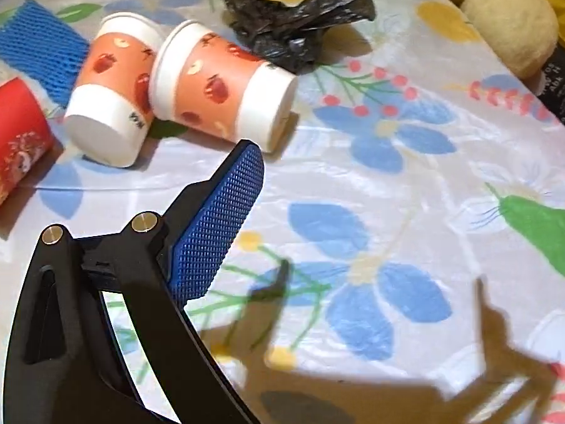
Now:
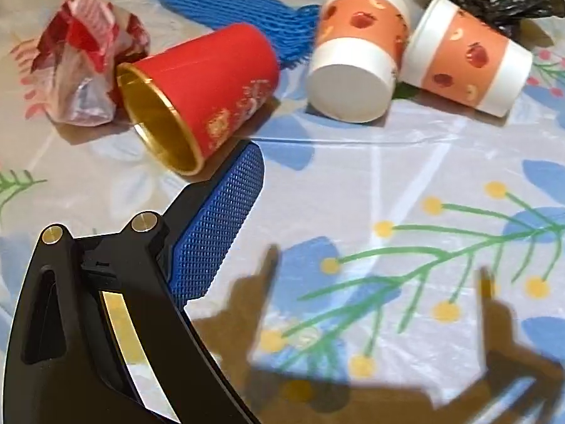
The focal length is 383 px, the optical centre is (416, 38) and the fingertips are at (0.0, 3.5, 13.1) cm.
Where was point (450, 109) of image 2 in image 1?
[217, 146]
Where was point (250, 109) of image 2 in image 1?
[23, 161]
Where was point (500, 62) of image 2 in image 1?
[242, 95]
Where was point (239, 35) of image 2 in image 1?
[10, 91]
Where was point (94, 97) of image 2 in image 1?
out of view
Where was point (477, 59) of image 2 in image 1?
[217, 94]
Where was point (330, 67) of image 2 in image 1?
[71, 117]
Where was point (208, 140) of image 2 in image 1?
out of view
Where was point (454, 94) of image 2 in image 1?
[211, 131]
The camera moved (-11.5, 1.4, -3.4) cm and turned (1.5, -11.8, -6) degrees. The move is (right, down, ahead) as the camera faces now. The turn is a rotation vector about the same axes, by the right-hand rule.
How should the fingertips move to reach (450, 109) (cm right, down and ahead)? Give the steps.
Match in image 1: (217, 146)
Lens distortion: too large to triangulate
Depth ~ 27.5 cm
Right of the camera = (x - centre x) * depth / focal length = (450 - 416) * 27.5 / 383 = 2.4 cm
Down from the camera = (y - centre y) * depth / focal length = (109 - 38) * 27.5 / 383 = 5.1 cm
Offset = (right, down, depth) - fingertips = (2.4, 5.1, 27.5) - (0.0, 3.5, 13.1) = (2.4, 1.6, 14.4) cm
Between the fingers? no
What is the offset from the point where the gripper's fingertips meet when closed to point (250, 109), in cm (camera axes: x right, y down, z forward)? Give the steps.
Match in image 1: (23, 161)
Lens distortion: too large to triangulate
Depth ~ 19.8 cm
Right of the camera ~ -9.3 cm
Down from the camera ~ 4.0 cm
Offset = (right, down, depth) - fingertips = (-9.3, 4.0, 19.8) - (0.0, 3.5, 13.1) = (-9.3, 0.5, 6.7) cm
Between the fingers? no
